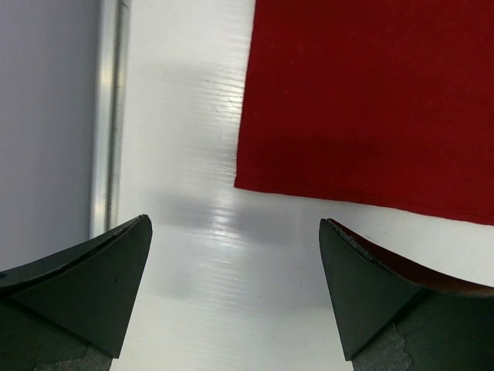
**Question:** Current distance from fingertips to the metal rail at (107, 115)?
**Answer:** 13.7 cm.

